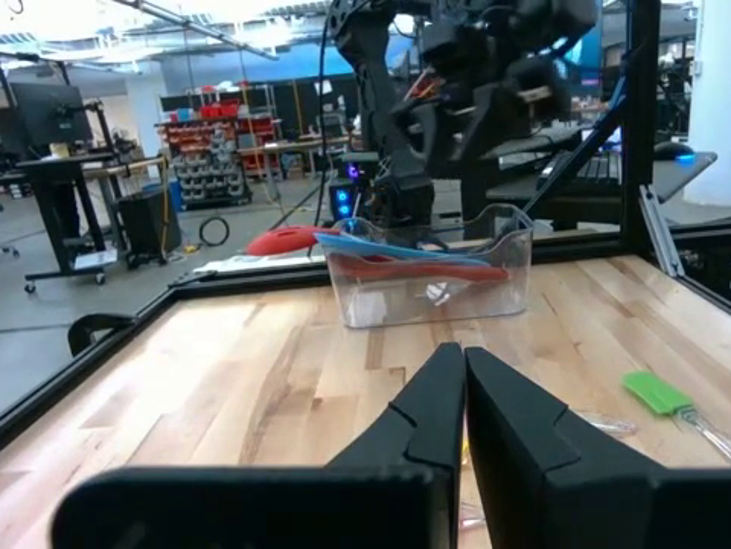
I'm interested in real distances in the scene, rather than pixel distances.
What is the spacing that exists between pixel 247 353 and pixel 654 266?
1.761 ft

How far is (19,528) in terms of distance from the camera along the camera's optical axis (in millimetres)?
367

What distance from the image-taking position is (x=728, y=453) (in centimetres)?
31.9

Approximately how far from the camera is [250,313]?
654mm

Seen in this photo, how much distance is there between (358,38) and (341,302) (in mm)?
362

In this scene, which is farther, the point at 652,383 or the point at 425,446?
the point at 652,383

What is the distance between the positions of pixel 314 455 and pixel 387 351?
0.153m

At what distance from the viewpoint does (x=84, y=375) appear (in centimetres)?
56.2

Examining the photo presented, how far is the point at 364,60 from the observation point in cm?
67.8

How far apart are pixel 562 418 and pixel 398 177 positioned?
640 mm

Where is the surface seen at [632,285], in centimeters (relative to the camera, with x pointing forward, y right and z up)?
(58.5, 33.5, -1.4)

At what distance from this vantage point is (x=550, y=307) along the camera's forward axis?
56.4cm

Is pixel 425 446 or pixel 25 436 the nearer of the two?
pixel 425 446

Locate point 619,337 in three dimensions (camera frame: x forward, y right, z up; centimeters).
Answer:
(48.1, 26.0, -6.5)

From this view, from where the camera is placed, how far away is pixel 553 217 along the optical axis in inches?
32.81

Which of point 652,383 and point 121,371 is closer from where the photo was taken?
point 652,383

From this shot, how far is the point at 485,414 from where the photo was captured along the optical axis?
8.0cm
